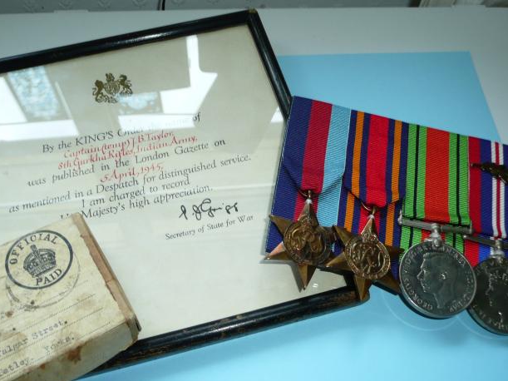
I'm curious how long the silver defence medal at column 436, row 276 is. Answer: 4.7 cm.
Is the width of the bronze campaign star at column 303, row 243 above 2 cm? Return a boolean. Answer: True
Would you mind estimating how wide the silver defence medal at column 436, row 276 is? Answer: 3.4 cm.
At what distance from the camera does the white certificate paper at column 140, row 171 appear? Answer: 36.6 cm.
